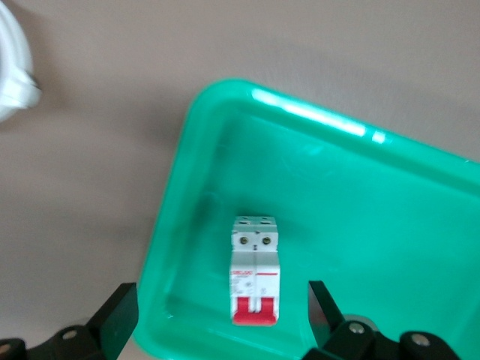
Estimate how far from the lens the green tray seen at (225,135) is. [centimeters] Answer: 25.1
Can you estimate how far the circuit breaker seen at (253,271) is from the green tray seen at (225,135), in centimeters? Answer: 11.5
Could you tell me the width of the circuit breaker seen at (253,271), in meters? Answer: 0.036
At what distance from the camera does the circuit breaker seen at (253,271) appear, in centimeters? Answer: 20.9
